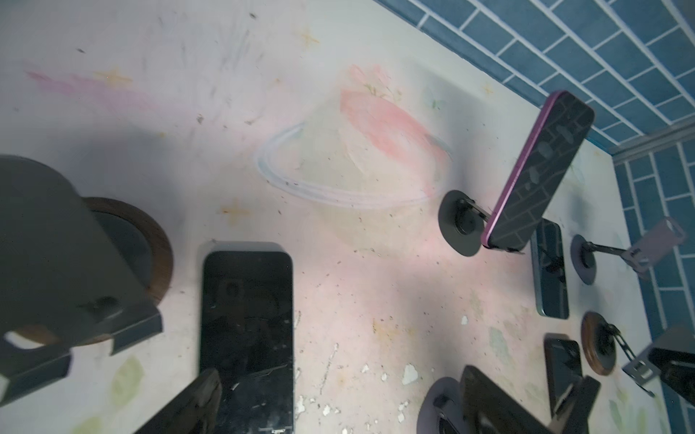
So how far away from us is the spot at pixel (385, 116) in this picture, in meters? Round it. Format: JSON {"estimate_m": 0.32}
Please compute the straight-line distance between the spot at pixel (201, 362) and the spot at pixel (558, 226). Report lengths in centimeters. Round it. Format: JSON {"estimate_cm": 54}
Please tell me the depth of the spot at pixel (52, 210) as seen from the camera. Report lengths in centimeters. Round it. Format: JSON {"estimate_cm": 10}
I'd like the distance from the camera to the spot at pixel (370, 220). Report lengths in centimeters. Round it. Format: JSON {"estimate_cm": 27}
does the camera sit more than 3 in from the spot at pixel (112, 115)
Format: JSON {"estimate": true}
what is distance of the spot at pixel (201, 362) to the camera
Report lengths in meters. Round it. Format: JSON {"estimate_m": 0.18}
